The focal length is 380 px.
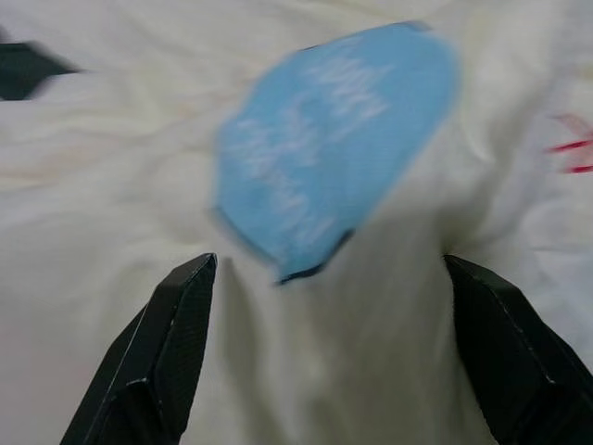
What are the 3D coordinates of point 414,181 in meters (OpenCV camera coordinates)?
(0.031, -0.010, 0.099)

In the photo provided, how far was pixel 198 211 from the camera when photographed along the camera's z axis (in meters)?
0.129

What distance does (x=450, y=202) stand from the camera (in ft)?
0.323

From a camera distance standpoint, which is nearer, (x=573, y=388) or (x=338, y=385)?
(x=573, y=388)

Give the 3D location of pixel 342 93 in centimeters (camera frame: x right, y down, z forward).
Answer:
(1.4, -3.7, 11.1)

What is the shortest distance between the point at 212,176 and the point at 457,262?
0.082m

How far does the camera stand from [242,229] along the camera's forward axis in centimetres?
11.4

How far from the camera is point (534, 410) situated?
70 millimetres

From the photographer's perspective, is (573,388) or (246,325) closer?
(573,388)

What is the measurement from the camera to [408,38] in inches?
4.45

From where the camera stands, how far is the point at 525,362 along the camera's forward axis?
7.3 cm

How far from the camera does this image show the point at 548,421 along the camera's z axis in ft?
0.224

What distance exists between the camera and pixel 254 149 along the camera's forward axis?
0.119 m

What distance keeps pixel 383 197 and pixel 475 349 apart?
42 millimetres

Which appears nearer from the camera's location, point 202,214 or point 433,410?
point 433,410

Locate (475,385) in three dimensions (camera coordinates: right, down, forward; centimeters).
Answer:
(4.1, 3.8, 8.5)

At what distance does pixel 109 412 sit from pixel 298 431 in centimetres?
4.8

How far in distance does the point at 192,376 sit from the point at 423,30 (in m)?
0.123

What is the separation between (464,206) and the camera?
100 mm

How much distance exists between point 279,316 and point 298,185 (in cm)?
4.0

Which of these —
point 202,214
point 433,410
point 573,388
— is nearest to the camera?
point 573,388

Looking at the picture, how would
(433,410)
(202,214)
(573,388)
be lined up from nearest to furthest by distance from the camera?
1. (573,388)
2. (433,410)
3. (202,214)
